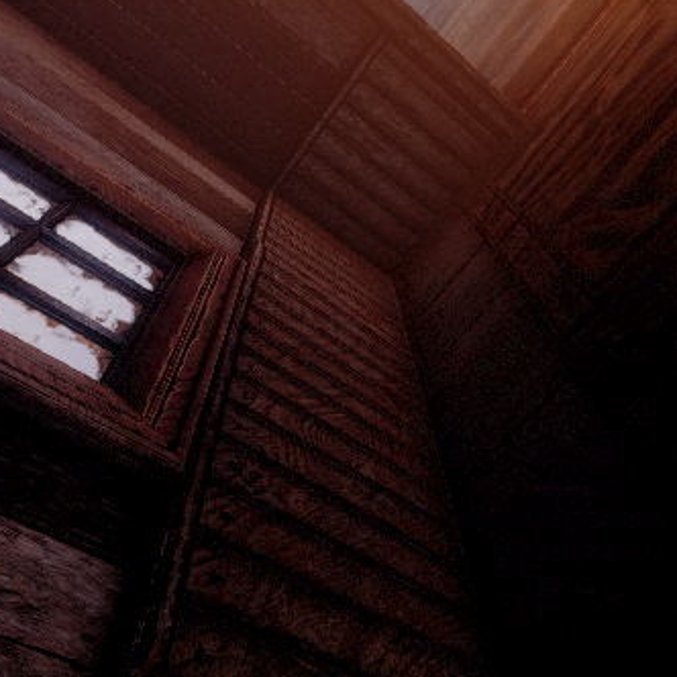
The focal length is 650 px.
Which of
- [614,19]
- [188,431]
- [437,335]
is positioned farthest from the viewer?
[614,19]

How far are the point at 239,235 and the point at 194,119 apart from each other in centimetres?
97

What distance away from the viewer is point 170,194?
263 centimetres

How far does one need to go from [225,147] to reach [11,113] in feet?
4.91

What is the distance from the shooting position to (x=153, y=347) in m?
1.59

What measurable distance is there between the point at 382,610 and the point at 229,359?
788 millimetres

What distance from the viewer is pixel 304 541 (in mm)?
1403

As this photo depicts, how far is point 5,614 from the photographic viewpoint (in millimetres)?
939

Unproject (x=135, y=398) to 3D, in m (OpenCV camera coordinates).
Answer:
(-0.41, 0.13, 1.39)

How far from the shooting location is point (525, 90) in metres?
3.51

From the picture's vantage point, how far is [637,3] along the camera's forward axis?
9.72 feet

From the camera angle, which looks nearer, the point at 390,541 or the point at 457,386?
the point at 390,541

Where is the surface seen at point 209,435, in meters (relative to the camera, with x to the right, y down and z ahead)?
(-0.28, 0.22, 1.49)

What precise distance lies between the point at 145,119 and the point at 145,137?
27 centimetres

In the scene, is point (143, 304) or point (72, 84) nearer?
point (143, 304)

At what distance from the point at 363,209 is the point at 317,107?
0.56 metres

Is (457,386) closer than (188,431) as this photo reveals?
No

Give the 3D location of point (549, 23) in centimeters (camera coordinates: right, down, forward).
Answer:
(244, -359, 742)

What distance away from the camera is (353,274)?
3313mm

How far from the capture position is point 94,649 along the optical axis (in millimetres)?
975

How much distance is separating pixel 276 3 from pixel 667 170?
208cm

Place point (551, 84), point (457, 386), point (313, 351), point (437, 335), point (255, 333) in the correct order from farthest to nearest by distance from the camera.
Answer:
point (551, 84) → point (437, 335) → point (457, 386) → point (313, 351) → point (255, 333)

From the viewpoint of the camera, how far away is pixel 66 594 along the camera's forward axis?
1.02 m
